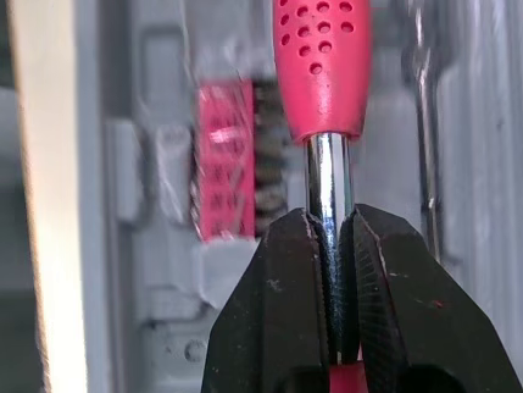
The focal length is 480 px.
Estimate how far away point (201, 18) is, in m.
0.141
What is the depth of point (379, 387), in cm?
6.5
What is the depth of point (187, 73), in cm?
14.1
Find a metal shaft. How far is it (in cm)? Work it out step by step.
Position in the image: (329, 186)
Endpoints: (327, 133), (337, 362)
Apparent size = sqrt((337 - 327)**2 + (362 - 133)**2) = 229 px
Actual size ~ 4.6 cm
Distance = focal length * actual size / apparent size = 480 * 4.6 / 229 = 9.6 cm
